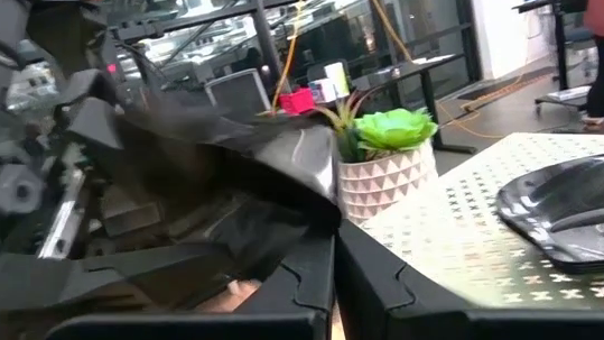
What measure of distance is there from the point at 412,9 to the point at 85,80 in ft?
14.510

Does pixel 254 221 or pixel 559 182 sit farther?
pixel 559 182

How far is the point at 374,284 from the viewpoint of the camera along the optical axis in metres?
0.066

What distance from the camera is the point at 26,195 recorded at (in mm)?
160

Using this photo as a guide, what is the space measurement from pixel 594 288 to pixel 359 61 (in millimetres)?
3799

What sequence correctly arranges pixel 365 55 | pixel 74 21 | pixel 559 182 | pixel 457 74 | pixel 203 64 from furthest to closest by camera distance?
1. pixel 457 74
2. pixel 365 55
3. pixel 203 64
4. pixel 74 21
5. pixel 559 182

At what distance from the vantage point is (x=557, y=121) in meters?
2.737

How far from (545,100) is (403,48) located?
4.618 feet

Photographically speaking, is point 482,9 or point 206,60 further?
point 482,9

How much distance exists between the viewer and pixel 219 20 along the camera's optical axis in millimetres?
3328

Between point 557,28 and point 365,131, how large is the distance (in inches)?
136.74

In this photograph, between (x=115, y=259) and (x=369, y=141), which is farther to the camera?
(x=369, y=141)

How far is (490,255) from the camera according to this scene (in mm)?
191

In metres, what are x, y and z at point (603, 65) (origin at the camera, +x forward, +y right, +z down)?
(2.145, 1.793, -0.620)

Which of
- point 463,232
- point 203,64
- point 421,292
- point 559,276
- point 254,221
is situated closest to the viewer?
point 421,292

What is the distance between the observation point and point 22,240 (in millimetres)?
154

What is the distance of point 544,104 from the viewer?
3.162 metres

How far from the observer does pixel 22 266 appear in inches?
5.11

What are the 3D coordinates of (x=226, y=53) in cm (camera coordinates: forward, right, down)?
(336.1, -69.8, -108.4)

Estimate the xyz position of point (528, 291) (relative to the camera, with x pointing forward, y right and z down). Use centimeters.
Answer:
(16.0, 10.0, 5.4)

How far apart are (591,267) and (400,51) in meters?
3.976

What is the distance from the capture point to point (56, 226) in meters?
0.164

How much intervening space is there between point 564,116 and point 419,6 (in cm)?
202.6
